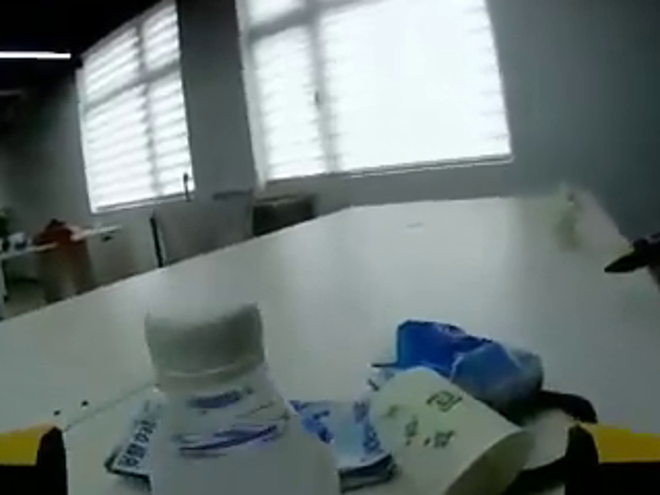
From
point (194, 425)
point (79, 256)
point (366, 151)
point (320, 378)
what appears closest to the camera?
point (194, 425)

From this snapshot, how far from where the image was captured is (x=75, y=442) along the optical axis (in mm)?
332

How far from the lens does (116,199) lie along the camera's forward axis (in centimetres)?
429.0

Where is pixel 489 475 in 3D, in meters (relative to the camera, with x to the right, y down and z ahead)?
(0.083, 0.120, 0.196)

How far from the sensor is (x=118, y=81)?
3.934m

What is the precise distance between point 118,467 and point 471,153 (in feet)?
7.898

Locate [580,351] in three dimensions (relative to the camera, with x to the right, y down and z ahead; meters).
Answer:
(0.257, 0.109, 0.389)

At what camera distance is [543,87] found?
6.728ft

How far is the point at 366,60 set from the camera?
2553mm

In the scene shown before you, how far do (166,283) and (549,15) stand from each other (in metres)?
2.284

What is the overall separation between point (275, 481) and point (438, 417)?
0.442ft

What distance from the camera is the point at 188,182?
356.8cm

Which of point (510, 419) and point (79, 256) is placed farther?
point (79, 256)

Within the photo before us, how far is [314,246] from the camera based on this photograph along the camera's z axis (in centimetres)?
121.5

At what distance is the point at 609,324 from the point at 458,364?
0.276 metres

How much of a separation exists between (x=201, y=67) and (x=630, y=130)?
3.093m

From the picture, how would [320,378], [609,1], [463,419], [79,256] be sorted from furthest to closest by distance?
[79,256] → [609,1] → [320,378] → [463,419]

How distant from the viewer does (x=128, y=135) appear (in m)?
3.970

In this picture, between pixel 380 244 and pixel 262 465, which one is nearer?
pixel 262 465

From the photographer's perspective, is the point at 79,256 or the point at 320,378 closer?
the point at 320,378

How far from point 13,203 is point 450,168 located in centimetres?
631.5

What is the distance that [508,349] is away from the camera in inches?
11.92

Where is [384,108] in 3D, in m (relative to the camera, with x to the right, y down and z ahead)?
(0.335, -0.849, 2.572)
